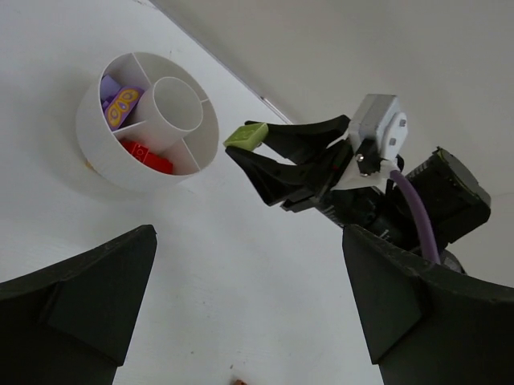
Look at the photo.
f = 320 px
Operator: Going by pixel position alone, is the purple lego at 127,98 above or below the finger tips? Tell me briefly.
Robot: In the picture, the purple lego at 127,98 is above the finger tips.
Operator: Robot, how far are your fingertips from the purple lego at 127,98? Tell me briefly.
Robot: From the end effector fingertips to the purple lego at 127,98 it is 24.7 cm.
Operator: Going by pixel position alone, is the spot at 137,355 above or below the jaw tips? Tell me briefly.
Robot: In the image, the spot at 137,355 is below the jaw tips.
